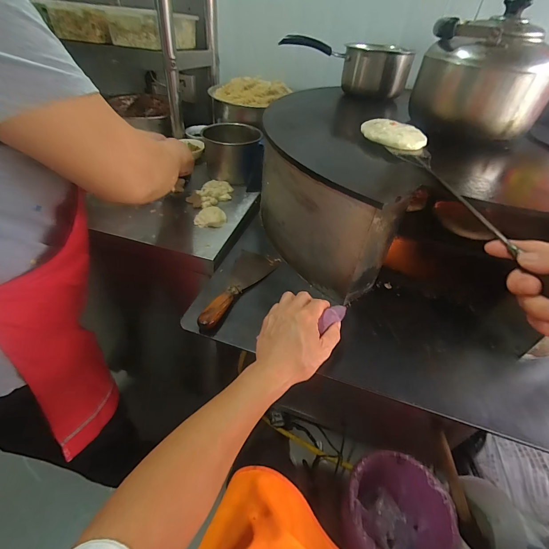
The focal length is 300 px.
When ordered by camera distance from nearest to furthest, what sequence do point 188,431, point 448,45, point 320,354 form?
point 188,431 → point 320,354 → point 448,45

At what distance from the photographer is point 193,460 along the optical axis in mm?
305

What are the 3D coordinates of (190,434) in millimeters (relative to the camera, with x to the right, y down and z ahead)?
(-91, 173, 326)

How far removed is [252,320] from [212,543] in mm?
353

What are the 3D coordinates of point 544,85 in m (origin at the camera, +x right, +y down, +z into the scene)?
(0.433, -0.302, 0.485)

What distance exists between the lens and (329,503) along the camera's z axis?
92.5cm

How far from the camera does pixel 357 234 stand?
429 millimetres

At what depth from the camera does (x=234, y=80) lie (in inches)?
35.05

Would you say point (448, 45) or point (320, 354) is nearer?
point (320, 354)

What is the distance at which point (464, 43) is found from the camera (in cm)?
48.9

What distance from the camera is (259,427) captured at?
100.7 cm

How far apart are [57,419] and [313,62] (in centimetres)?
108.1

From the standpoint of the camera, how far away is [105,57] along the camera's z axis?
3.173ft

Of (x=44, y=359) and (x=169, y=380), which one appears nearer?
(x=44, y=359)

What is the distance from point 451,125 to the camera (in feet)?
1.82

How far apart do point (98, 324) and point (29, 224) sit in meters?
0.73

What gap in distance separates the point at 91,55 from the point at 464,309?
1.24 metres

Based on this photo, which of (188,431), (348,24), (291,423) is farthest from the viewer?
(291,423)

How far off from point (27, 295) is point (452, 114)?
0.73m

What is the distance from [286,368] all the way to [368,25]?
96.4 cm

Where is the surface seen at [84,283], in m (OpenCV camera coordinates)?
(-0.317, 0.015, 0.505)

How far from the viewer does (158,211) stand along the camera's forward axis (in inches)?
26.46
